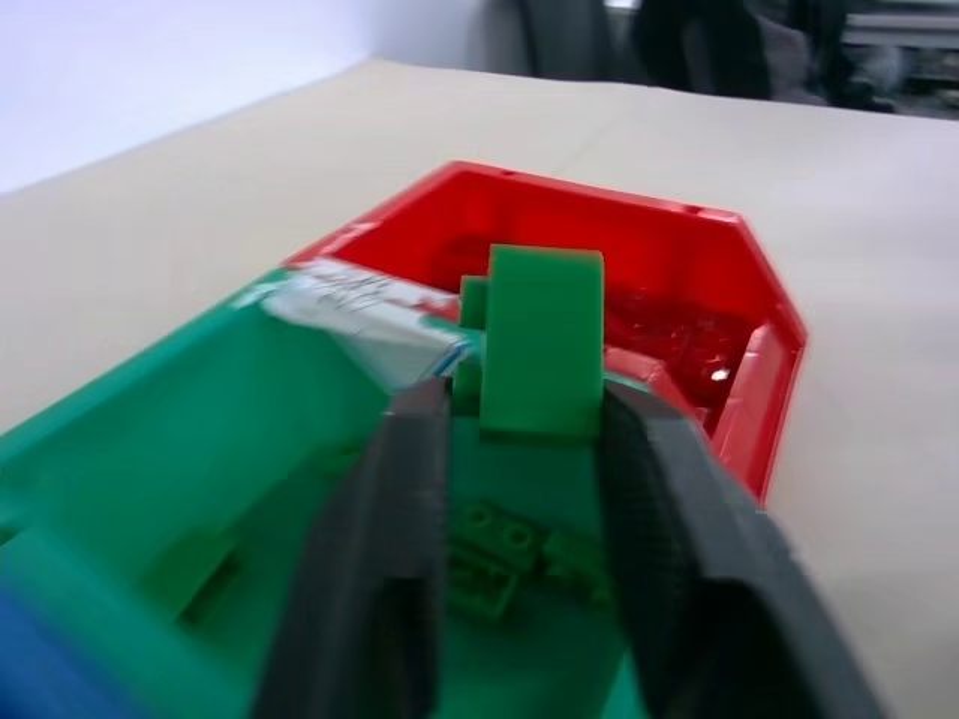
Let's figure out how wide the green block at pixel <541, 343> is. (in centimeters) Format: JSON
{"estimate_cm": 1.9}
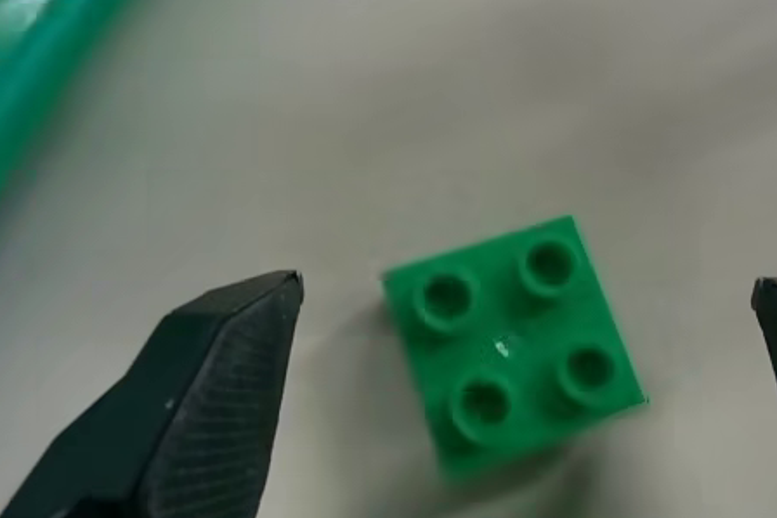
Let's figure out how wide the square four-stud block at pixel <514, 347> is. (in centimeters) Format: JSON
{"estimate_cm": 3.2}
